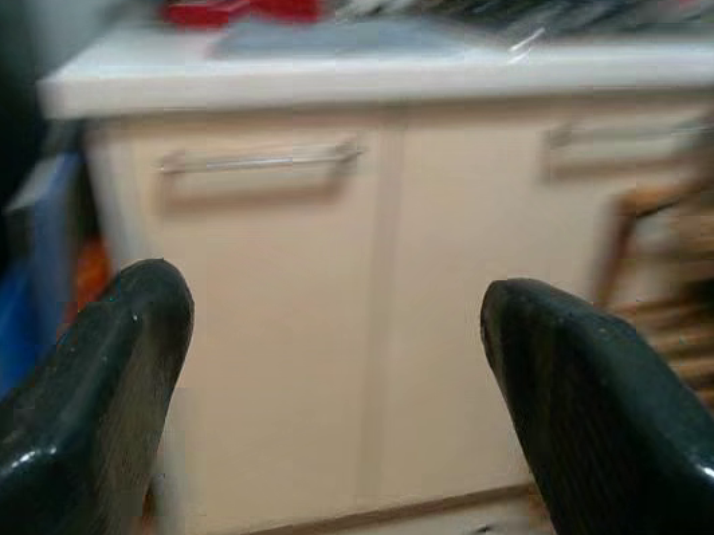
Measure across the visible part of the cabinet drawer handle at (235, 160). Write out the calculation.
Real span ≈ 20.9 cm
Edges: (158, 166), (364, 152)
Span in the image = √((364 − 158)² + (166 − 152)²) = 206 px
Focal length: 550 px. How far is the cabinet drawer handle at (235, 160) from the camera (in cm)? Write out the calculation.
Depth = focal length × real span ÷ span in the image = 550 × 20.9 ÷ 206 = 55.8 cm
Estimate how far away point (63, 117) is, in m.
0.482
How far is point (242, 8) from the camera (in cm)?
81.1
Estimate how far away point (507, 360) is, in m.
0.093
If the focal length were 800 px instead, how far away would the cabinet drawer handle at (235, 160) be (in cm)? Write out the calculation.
Depth = focal length × real span ÷ span in the image = 800 × 20.9 ÷ 206 = 81.2 cm
